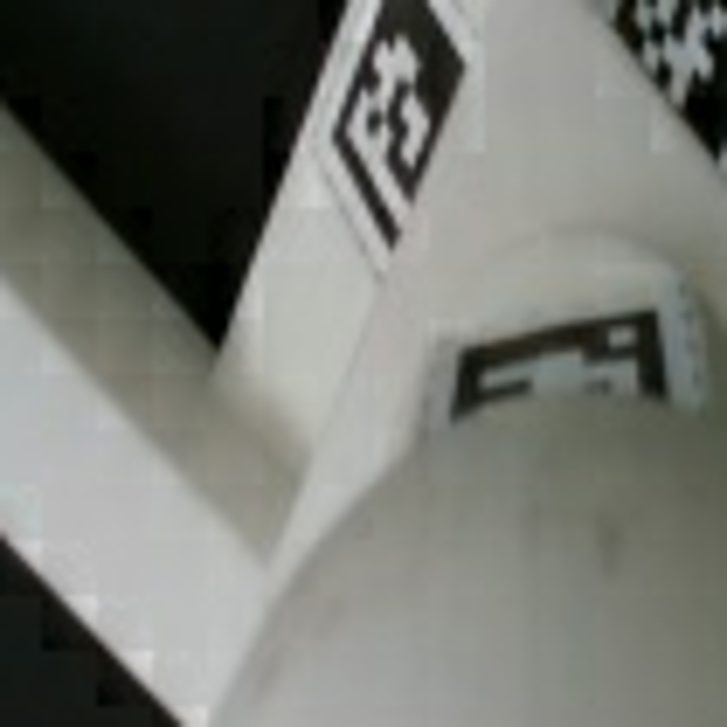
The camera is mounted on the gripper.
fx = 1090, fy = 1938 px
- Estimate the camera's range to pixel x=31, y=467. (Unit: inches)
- Estimated at 6.8 inches.
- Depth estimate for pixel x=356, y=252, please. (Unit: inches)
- 6.9 inches or so.
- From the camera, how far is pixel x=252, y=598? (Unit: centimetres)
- Approximately 17.3 centimetres.
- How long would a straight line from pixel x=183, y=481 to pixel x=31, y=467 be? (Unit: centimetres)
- Close to 2.2 centimetres.
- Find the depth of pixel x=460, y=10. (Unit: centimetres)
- Estimated at 16.2 centimetres.
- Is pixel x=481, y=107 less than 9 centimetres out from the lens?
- nope
